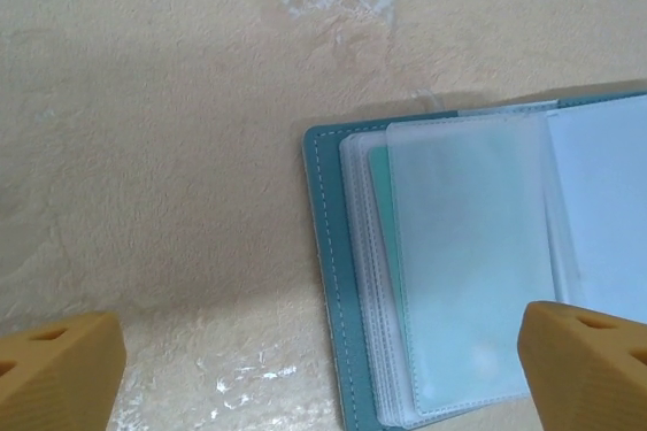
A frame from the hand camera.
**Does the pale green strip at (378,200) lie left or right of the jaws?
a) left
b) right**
b)

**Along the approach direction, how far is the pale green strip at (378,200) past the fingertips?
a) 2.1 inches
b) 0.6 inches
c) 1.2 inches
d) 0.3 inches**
a)

